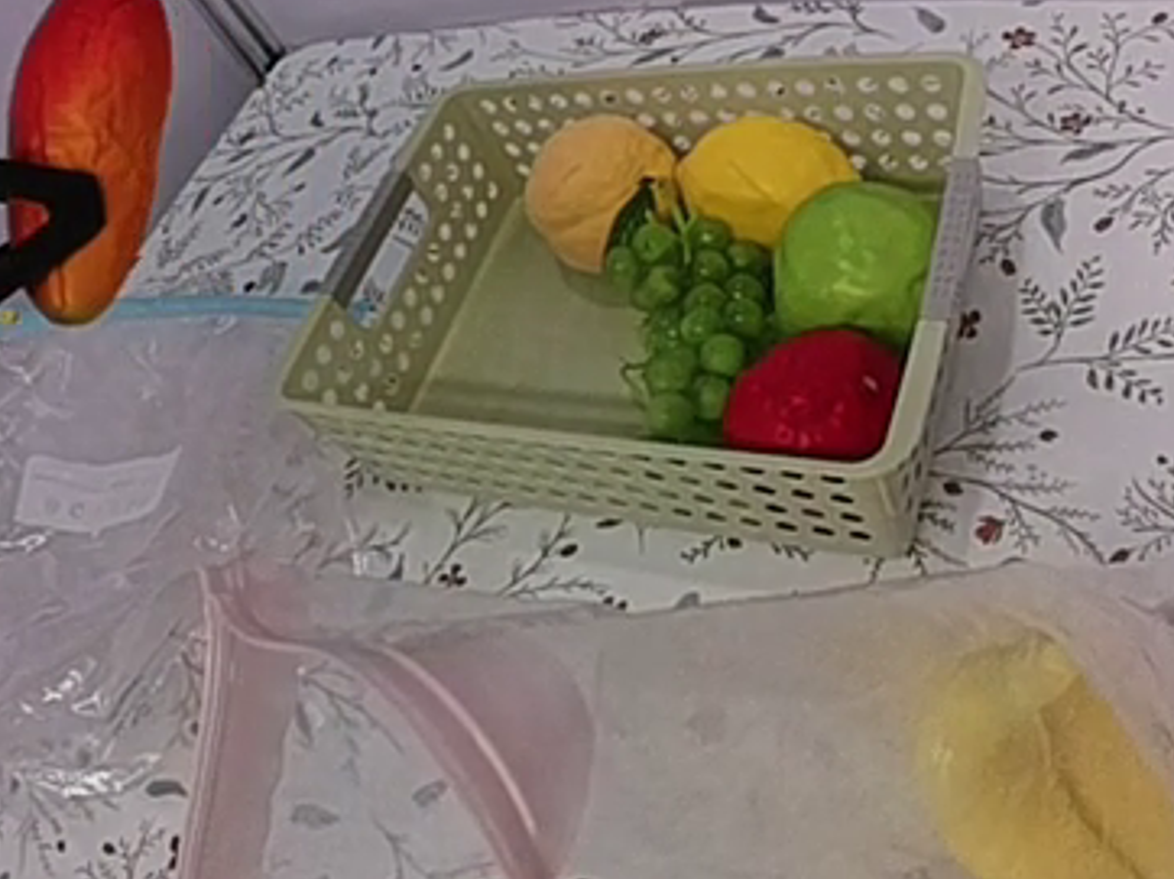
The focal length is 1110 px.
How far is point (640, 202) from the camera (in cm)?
50.1
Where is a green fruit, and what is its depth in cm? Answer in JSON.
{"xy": [857, 241], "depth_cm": 41.9}
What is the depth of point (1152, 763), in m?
0.283
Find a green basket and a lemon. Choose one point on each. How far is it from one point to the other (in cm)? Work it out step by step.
Green basket: pixel (484, 377), depth ~ 55.9 cm
Lemon: pixel (750, 170), depth ~ 48.0 cm
Difference in the image plane ~ 15.2 cm
Depth difference = 55.9 - 48.0 = 7.9 cm
Straight-line distance = sqrt(difference in the image plane**2 + depth difference**2) = sqrt(15.2**2 + 7.9**2) = 17.1 cm
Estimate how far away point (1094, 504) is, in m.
0.378
